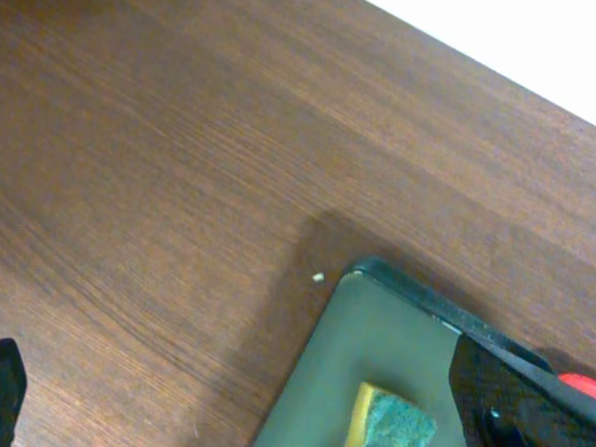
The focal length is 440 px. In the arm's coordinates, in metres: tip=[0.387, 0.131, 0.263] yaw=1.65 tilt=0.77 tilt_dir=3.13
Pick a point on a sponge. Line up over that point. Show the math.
Sponge: at (390, 422)
Spot straight below the gripper: (211, 348)
Offset right in the picture ≈ 0.133 m
Offset up in the picture ≈ -0.052 m
Picture right, in the arm's axes = (cos(yaw), sin(yaw)) = (cos(1.65), sin(1.65)) = (-0.079, 0.997)
Picture up, in the arm's axes = (-sin(yaw), cos(yaw)) = (-0.997, -0.079)
Move = offset right * picture right + offset up * picture up = 0.133 * (-0.079, 0.997) + (-0.052) * (-0.997, -0.079) = (0.041, 0.137) m
Goal = tip + move = (0.387, 0.131) + (0.041, 0.137) = (0.428, 0.268) m
Length of the move = sqrt(0.041^2 + 0.137^2) = 0.143 m
Lined up to begin with (within 0.02 m)? 0.143 >= 0.02, so no
